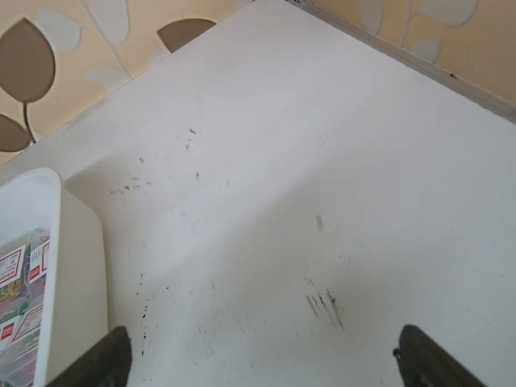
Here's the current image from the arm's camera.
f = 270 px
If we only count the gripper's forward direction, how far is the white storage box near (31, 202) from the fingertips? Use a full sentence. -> In the gripper's forward direction, the gap from the tips to the white storage box near (31, 202) measures 0.189 metres.
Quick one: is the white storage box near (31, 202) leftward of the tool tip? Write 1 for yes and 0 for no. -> 1
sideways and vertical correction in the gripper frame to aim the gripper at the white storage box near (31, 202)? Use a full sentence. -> To center the white storage box near (31, 202) on the tool axis, the gripper moves 0.249 metres left and 0.052 metres down.
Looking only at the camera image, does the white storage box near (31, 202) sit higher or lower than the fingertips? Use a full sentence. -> In the camera image, the white storage box near (31, 202) appears higher than the fingertips.
